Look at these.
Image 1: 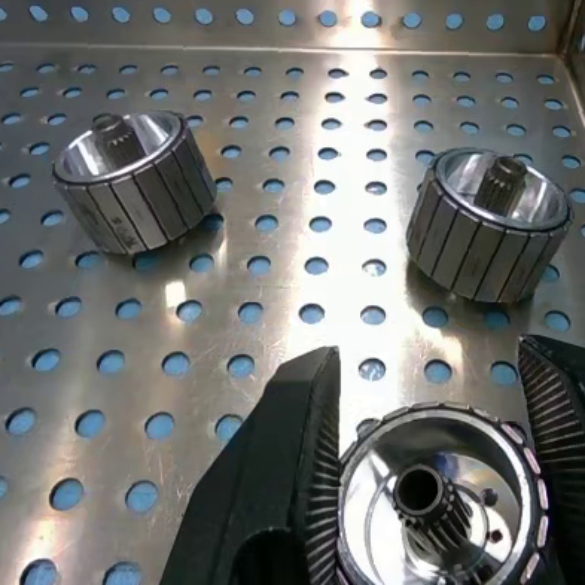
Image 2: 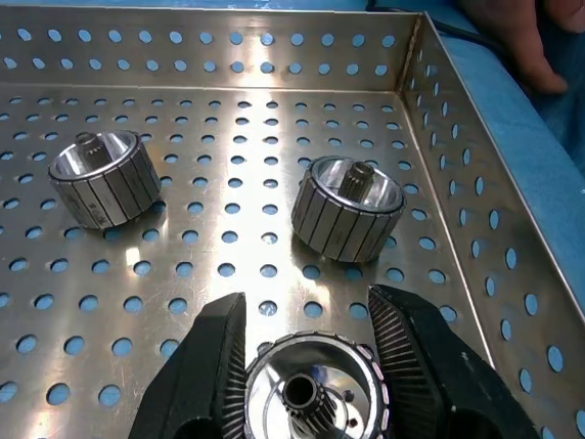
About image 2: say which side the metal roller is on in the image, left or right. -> Left
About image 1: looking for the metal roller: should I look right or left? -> Left
